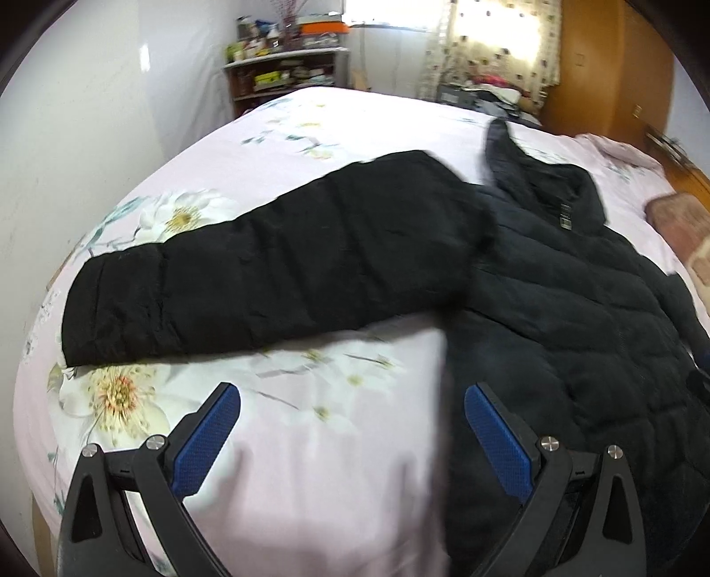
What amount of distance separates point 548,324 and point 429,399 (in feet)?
0.382

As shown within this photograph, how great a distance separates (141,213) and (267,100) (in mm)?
1587

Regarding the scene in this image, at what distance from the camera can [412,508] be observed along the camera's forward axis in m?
0.128

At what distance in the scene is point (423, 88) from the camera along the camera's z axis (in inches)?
51.85

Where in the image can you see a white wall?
[88, 133]

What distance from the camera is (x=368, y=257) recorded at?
0.184 m

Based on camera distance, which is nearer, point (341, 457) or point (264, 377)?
point (341, 457)

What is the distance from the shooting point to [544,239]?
0.782 feet

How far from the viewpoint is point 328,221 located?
193 millimetres

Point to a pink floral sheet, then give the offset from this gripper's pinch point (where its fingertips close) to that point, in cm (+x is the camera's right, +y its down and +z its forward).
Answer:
[310,467], offset (-2.4, 6.3, 1.3)

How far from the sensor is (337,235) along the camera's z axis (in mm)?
189

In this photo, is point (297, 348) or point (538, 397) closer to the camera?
point (538, 397)

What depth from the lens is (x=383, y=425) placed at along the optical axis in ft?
0.534

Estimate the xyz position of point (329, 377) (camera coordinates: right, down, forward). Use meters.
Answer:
(-0.014, 0.049, 0.182)

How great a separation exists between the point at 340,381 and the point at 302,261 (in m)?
0.085

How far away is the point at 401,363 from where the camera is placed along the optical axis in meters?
0.191

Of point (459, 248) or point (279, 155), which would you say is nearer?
point (459, 248)

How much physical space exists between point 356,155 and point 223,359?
36.4cm

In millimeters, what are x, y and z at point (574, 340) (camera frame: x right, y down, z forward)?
(184, 29, 167)
